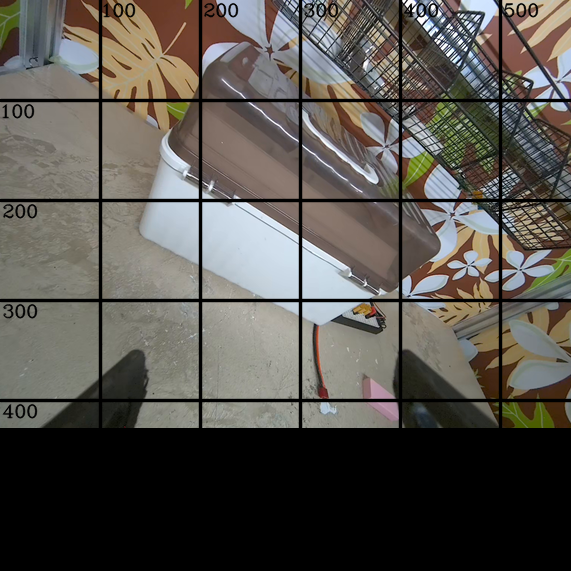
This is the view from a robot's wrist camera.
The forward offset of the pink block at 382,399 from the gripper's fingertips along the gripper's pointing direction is 0.169 metres.
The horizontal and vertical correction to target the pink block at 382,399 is 0.173 metres to the right and 0.310 metres down.
